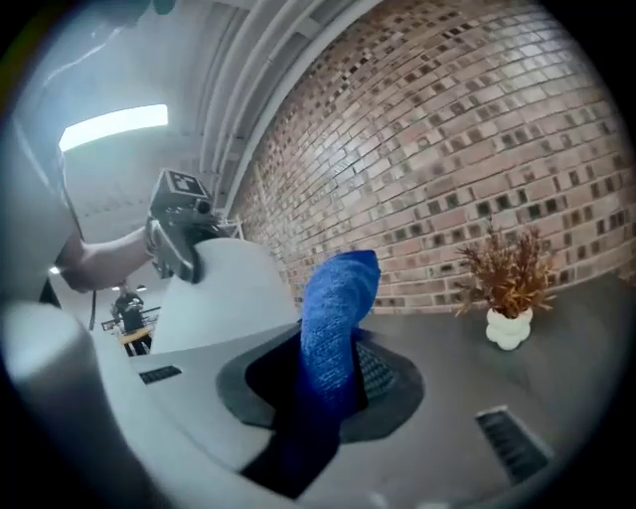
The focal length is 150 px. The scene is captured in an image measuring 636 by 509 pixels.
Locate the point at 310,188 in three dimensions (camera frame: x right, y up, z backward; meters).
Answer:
(-0.052, 0.417, -0.929)

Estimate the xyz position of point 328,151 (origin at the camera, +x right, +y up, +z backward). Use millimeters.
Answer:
(57, 576, -759)

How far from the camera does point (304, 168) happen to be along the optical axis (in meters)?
0.93

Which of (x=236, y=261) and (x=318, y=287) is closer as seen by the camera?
(x=318, y=287)

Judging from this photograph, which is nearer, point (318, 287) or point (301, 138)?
point (318, 287)

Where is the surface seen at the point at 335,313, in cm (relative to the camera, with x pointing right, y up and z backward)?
(1.0, -3.8, -8.8)

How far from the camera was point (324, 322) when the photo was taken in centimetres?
8.4

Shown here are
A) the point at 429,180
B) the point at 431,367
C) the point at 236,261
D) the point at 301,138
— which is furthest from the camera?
the point at 301,138

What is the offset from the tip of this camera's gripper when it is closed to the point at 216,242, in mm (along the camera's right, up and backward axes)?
(-115, 65, -51)

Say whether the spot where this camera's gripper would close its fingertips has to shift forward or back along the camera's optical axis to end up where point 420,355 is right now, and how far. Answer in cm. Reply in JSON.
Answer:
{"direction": "forward", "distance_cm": 18.3}

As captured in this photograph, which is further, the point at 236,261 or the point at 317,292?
the point at 236,261

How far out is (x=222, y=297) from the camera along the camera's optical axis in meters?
0.12

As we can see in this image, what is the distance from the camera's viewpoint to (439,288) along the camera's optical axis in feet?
1.64

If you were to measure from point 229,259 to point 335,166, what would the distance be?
0.79m

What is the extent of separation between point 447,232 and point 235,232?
8.097 ft

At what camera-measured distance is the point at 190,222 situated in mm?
171

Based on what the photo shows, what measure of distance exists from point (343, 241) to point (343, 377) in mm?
777

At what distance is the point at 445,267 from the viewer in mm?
474

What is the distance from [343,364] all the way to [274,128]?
160.7cm

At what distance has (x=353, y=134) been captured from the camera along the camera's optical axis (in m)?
0.62

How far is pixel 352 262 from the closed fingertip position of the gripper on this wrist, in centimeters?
5.7

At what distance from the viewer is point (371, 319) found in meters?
0.58

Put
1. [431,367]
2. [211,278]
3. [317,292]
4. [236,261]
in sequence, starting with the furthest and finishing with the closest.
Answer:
[431,367] → [236,261] → [211,278] → [317,292]

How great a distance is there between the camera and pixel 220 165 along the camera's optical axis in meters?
1.57

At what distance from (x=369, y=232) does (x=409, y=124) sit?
1.662 feet

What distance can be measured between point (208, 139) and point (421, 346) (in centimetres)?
228.1

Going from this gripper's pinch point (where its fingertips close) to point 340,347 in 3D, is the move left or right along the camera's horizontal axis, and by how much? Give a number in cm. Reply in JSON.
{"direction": "right", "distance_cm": 2.0}
